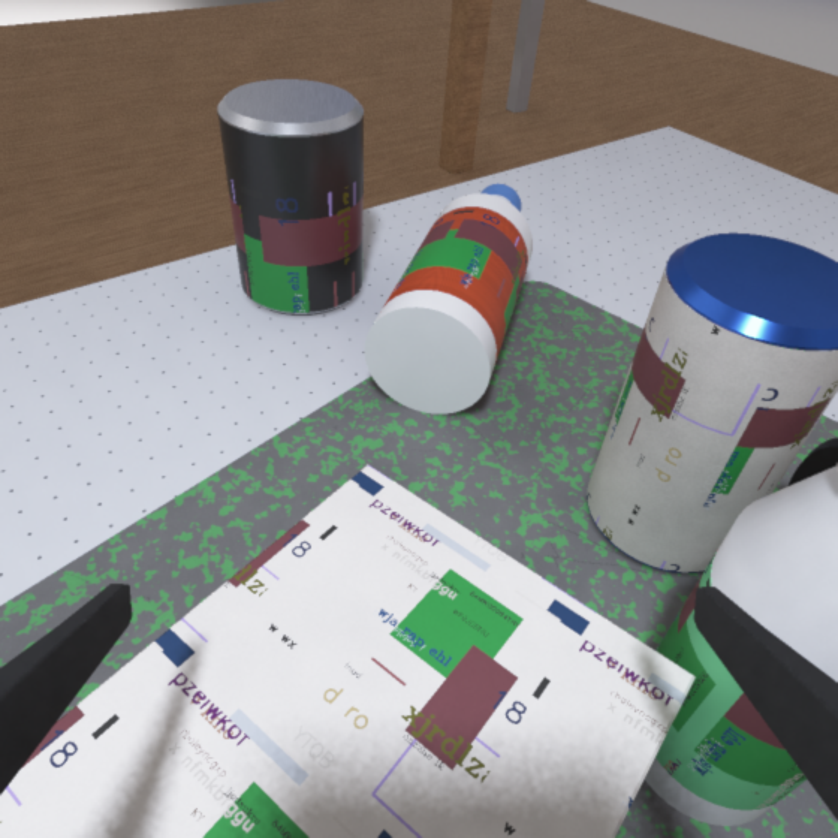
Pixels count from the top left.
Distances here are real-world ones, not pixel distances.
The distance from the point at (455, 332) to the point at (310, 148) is 11.8 centimeters.
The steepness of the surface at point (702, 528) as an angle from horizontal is 90 degrees.
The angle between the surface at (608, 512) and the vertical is 0 degrees.
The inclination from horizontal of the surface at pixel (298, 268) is 90 degrees.
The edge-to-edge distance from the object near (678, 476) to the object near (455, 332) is 5.9 centimeters.
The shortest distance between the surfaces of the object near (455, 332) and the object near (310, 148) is 3.4 centimeters.
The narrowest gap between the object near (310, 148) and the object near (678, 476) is 17.9 centimeters.
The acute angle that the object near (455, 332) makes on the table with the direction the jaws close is 74 degrees.
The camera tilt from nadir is 47 degrees.
